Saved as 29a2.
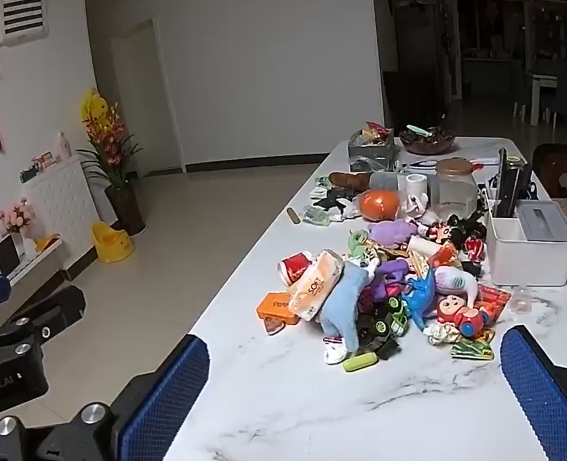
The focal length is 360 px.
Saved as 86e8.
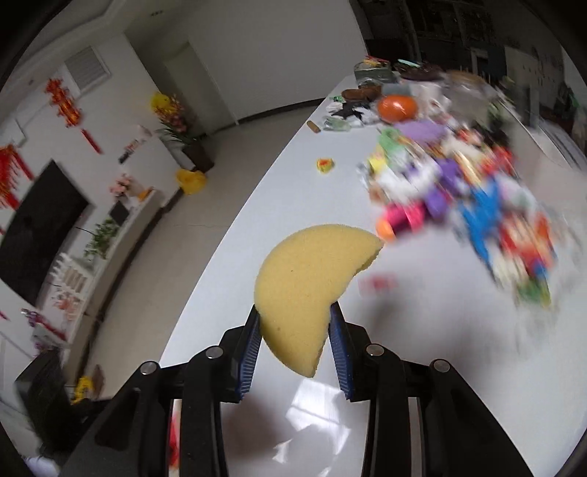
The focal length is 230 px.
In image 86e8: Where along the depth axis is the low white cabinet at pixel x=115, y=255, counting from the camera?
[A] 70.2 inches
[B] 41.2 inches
[A] 70.2 inches
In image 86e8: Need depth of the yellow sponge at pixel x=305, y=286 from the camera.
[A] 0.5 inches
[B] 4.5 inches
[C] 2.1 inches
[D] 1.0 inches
[B] 4.5 inches
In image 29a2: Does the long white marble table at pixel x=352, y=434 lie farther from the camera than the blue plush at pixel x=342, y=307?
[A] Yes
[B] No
[B] No
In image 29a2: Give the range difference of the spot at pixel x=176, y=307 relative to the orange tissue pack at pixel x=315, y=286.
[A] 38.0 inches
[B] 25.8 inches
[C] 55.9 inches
[C] 55.9 inches
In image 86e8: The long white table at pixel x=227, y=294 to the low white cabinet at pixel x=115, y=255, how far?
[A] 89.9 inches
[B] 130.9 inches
[A] 89.9 inches
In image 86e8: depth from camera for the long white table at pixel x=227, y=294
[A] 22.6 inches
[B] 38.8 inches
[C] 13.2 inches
[C] 13.2 inches
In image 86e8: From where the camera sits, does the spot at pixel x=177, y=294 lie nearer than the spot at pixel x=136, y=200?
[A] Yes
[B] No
[A] Yes
